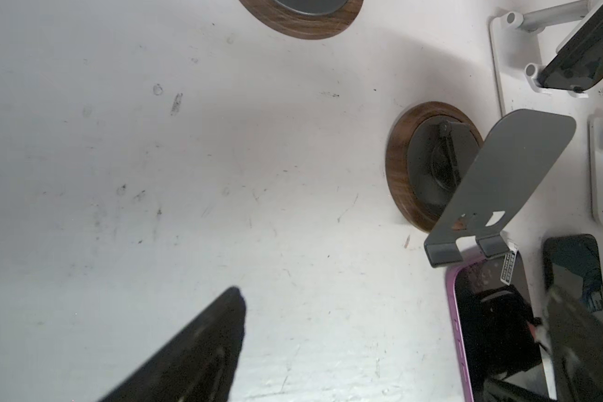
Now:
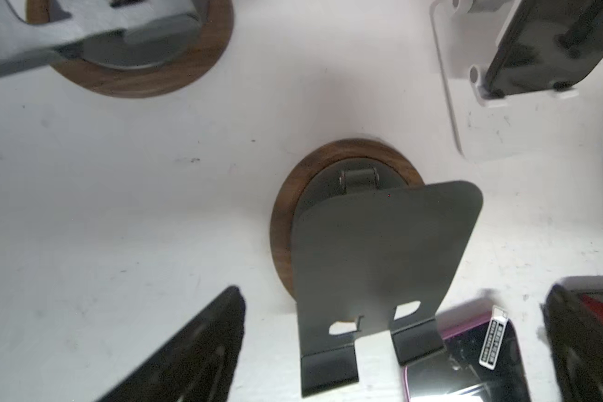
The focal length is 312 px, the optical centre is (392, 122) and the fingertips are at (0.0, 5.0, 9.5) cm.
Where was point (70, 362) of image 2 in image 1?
[246, 236]
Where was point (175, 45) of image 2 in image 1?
[335, 4]
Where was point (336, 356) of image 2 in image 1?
[448, 247]
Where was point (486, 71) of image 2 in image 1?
[543, 68]
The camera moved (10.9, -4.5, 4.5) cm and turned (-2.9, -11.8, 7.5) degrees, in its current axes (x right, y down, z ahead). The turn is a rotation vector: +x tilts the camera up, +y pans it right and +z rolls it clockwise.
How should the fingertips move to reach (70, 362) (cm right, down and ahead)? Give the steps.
Match in image 1: (246, 236)
Lens distortion: small
Without the rotation = (246, 236) rotated by (2.9, 11.8, -7.5) degrees = (333, 224)
Shift in x = 333 - 70 = 263 px
Pixels from centre = 333 - 392 = -59 px
Depth = (focal length · move right - pixels from centre · move ahead) / shift = (312 · 10.9 - (-59) · 4.5) / 263 = (3400.8 - (-265.5)) / 263 = 3666.3 / 263 = 13.9 cm
Right of the camera ≈ -14.4 cm
Down from the camera ≈ 10.0 cm
Offset = (right, down, depth) - fingertips = (-14.4, 10.0, 13.9) - (0.0, 5.0, 9.5) = (-14.4, 5.0, 4.4) cm
Between the fingers? no
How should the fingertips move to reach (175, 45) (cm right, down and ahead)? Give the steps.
Match in image 1: (335, 4)
Lens distortion: small
Without the rotation = (335, 4) rotated by (2.9, 11.8, -7.5) degrees = (383, -7)
Shift in x = 383 - 175 = 208 px
Pixels from centre = 383 - 392 = -9 px
Depth = (focal length · move right - pixels from centre · move ahead) / shift = (312 · 10.9 - (-9) · 4.5) / 208 = (3400.8 - (-40.5)) / 208 = 3441.3 / 208 = 16.5 cm
Right of the camera ≈ -11.5 cm
Down from the camera ≈ -3.8 cm
Offset = (right, down, depth) - fingertips = (-11.5, -3.8, 16.5) - (0.0, 5.0, 9.5) = (-11.5, -8.8, 7.0) cm
Between the fingers? no
